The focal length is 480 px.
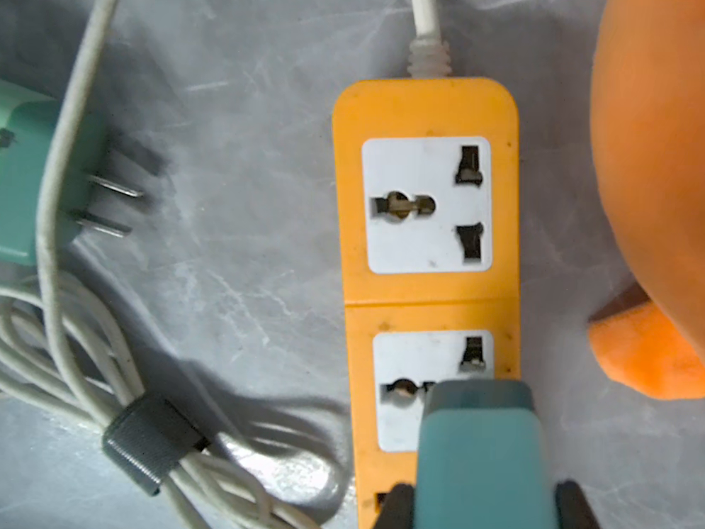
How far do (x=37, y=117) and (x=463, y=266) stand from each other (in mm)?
121

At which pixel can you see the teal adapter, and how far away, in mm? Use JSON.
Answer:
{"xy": [479, 488], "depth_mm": 77}

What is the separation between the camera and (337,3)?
0.150 meters

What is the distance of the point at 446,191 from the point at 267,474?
0.122 metres

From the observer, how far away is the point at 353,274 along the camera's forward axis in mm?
134

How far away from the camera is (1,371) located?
0.184 meters

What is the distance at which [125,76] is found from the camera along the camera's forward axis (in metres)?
0.169

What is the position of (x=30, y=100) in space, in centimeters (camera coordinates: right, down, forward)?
(-8.4, -4.2, 15.3)

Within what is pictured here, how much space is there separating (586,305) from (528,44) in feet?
0.274

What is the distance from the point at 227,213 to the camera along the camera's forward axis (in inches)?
6.76

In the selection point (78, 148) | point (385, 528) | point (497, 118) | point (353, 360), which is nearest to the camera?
point (385, 528)

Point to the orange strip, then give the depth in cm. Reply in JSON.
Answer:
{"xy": [424, 112], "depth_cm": 12.1}

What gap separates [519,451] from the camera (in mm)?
81

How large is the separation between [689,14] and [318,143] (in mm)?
111

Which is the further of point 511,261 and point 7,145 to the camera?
point 7,145

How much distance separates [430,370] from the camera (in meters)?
0.135

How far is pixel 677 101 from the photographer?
0.303 feet

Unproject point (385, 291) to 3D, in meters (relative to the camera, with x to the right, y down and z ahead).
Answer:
(0.010, 0.007, 0.133)

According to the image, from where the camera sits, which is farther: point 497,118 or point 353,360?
point 353,360
